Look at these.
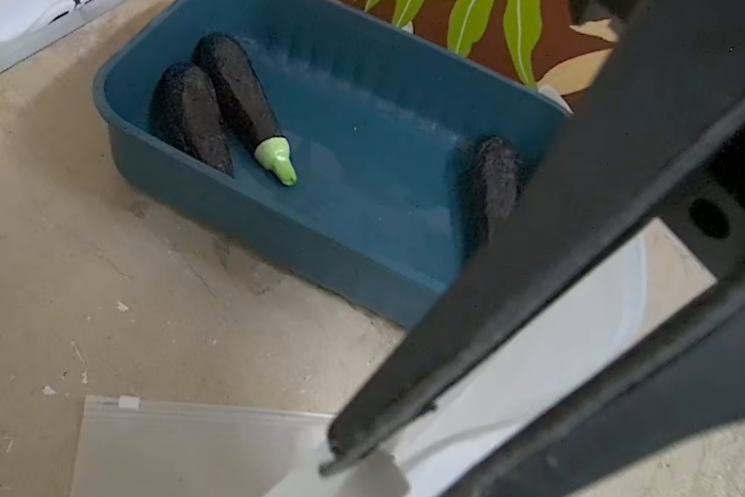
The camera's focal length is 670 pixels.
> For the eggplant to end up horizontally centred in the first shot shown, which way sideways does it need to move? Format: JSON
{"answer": "right"}
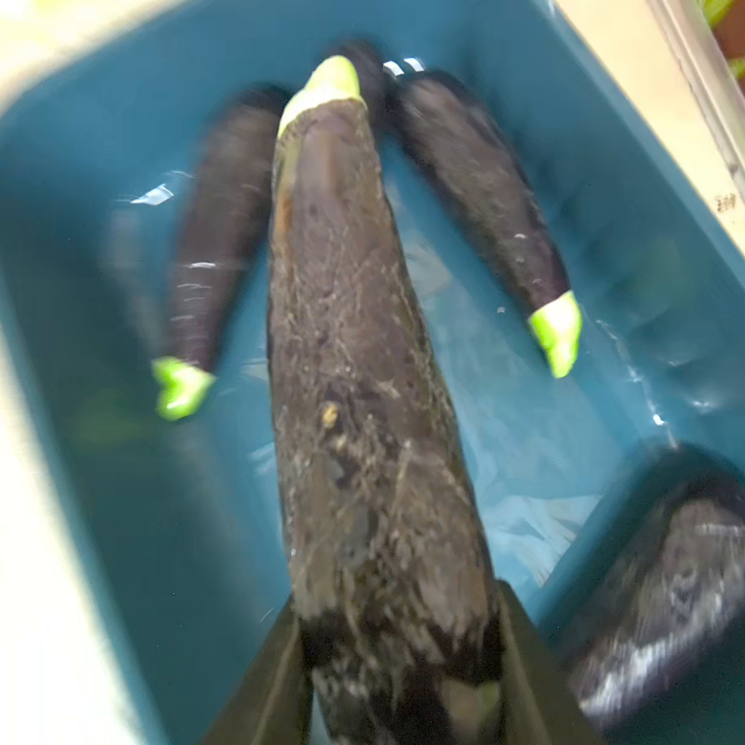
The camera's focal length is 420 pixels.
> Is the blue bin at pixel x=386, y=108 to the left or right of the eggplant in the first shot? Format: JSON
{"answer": "right"}
